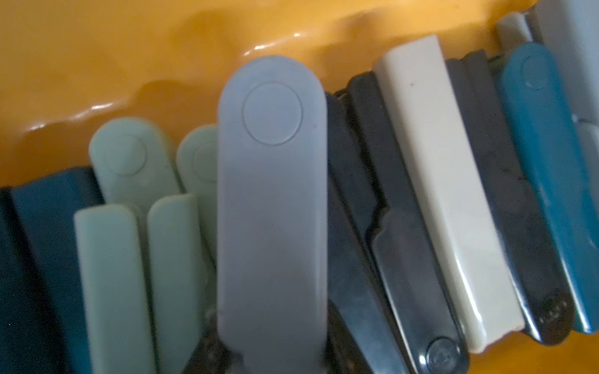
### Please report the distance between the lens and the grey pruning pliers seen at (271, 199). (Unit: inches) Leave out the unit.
2.7

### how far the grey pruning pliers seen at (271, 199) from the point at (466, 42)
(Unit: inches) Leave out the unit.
6.3

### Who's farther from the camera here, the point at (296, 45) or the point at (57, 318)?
point at (296, 45)

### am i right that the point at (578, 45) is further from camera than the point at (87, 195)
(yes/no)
yes

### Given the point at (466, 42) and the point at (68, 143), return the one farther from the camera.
point at (466, 42)

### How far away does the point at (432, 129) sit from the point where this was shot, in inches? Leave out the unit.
4.7

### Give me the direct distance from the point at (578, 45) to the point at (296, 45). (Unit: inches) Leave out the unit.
5.3

